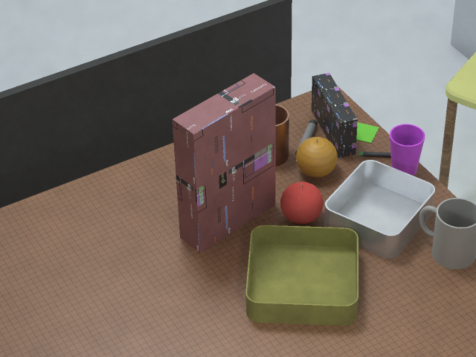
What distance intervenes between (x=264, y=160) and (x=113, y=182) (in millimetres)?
341

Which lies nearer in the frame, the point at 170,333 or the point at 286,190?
the point at 170,333

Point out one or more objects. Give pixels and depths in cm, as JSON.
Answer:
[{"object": "bin", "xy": [380, 207], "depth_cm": 253.0}, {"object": "tile", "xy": [366, 132], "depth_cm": 270.2}]

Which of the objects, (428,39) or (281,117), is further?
(428,39)

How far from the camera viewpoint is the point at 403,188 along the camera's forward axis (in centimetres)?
254.3

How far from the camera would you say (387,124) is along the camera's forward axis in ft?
13.561

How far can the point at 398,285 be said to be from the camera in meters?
2.376

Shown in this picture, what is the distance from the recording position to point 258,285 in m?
2.378

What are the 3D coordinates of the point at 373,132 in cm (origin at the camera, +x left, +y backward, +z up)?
(-28.1, -270.2, 9.5)

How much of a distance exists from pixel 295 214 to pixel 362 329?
27.8cm

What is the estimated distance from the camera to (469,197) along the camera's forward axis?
386.9 cm

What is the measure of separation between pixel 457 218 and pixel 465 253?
7.9cm

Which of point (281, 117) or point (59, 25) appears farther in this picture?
point (59, 25)

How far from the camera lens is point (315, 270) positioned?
2.404 m

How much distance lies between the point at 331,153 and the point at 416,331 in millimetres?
437

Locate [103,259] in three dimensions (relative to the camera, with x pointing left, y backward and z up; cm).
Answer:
(25.3, -244.1, -15.1)

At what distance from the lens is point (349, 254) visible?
7.983ft

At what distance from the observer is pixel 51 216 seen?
253.3 cm
